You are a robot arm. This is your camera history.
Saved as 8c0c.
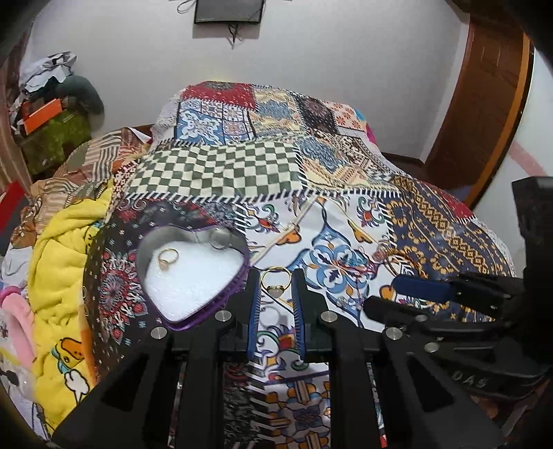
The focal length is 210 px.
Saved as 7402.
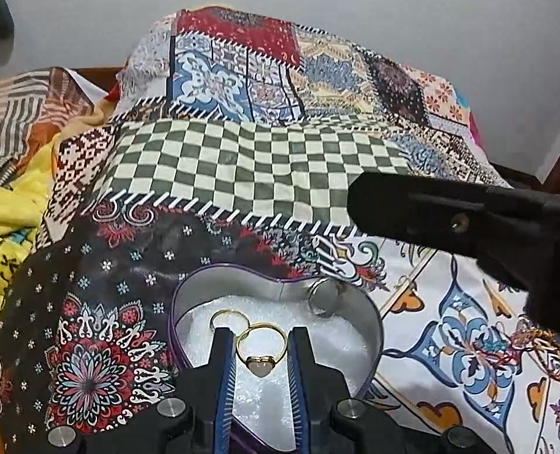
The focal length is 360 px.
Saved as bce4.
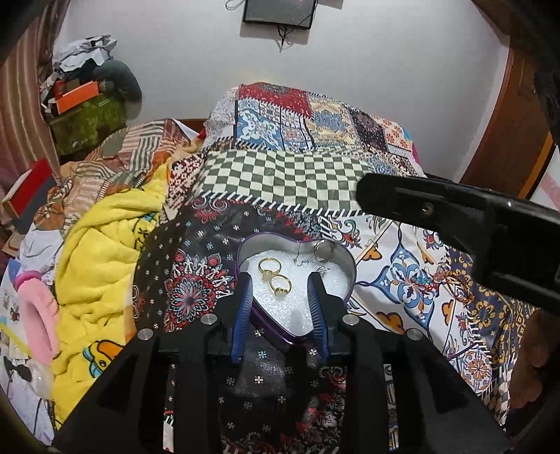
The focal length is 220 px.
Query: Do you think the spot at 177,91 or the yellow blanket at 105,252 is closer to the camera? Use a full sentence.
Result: Out of the spot at 177,91 and the yellow blanket at 105,252, closest to the camera is the yellow blanket at 105,252.
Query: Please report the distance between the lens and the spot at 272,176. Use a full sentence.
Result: The z-distance from the camera to the spot at 272,176 is 28.5 cm.
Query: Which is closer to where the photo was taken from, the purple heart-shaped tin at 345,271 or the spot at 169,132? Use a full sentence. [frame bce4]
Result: Comparing the purple heart-shaped tin at 345,271 and the spot at 169,132, the smaller distance from the camera belongs to the purple heart-shaped tin at 345,271.
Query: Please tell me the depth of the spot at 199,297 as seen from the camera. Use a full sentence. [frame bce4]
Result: The estimated depth of the spot at 199,297 from the camera is 17.4 cm.
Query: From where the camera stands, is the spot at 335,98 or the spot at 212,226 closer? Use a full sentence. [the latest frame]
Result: From the camera's viewpoint, the closer of the spot at 335,98 and the spot at 212,226 is the spot at 212,226.
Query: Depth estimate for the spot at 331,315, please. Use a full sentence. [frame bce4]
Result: The estimated depth of the spot at 331,315 from the camera is 8.3 cm.
